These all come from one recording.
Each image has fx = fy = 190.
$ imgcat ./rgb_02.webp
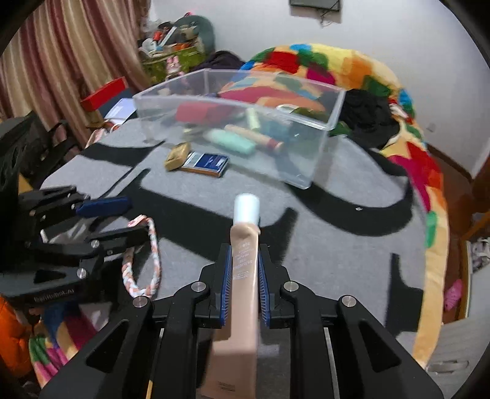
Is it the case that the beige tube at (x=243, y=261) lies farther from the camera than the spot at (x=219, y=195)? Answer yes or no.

no

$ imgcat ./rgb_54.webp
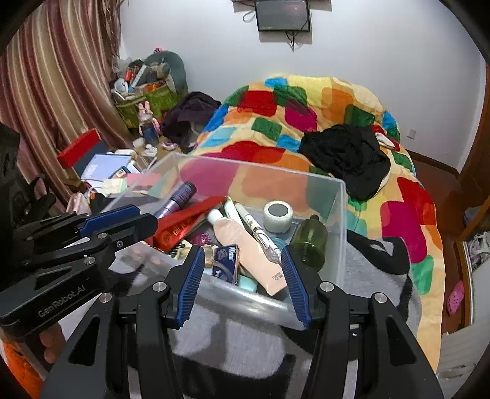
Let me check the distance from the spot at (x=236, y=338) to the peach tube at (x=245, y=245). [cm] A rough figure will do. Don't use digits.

ten centimetres

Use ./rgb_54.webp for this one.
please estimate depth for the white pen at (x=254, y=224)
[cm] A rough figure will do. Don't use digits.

twenty-two centimetres

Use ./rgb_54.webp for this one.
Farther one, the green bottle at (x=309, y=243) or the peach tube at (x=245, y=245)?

the peach tube

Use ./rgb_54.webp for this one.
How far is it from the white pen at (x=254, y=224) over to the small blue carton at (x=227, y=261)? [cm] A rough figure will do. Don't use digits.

six centimetres

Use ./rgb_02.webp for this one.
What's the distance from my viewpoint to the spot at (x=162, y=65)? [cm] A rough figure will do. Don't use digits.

one hundred thirty-one centimetres

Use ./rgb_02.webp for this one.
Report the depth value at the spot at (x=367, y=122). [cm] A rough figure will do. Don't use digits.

forty-six centimetres

